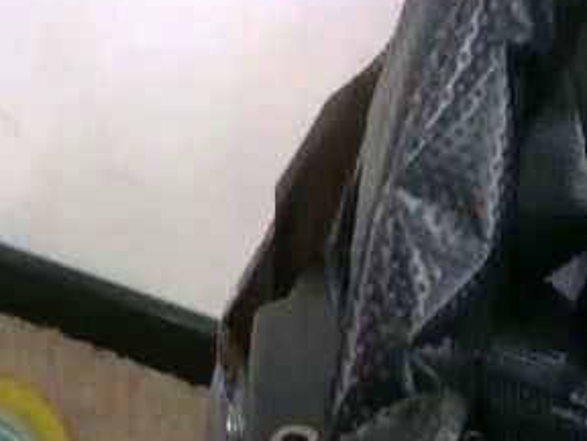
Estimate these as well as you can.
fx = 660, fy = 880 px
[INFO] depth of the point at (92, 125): 16.1 inches
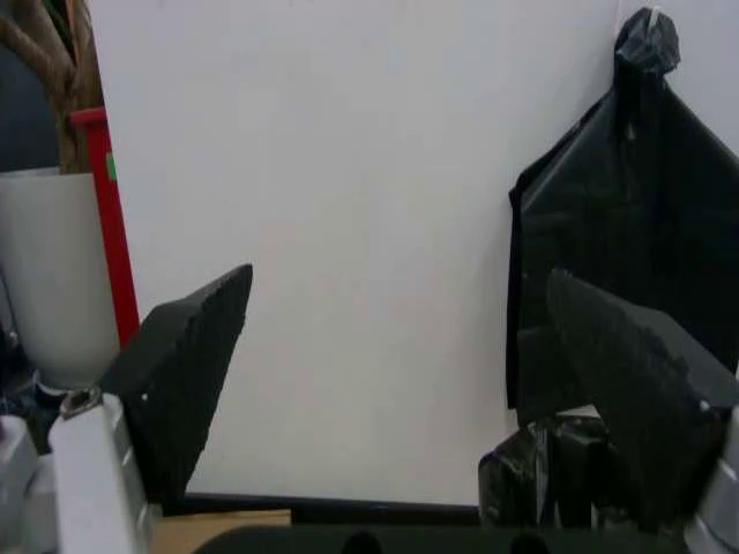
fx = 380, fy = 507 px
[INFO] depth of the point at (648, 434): 3.3 inches
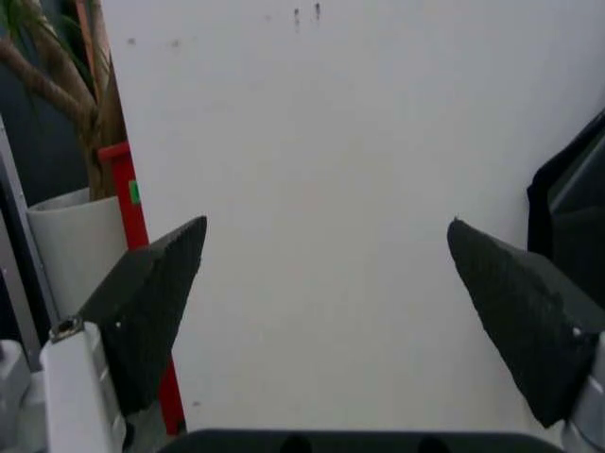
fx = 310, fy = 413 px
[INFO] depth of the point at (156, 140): 19.9 inches
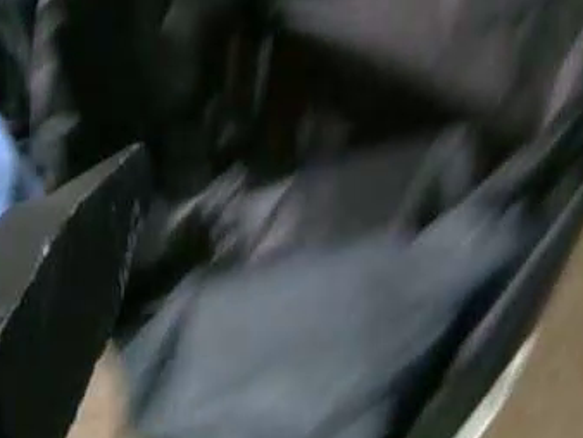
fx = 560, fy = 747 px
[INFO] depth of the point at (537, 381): 18.5 inches
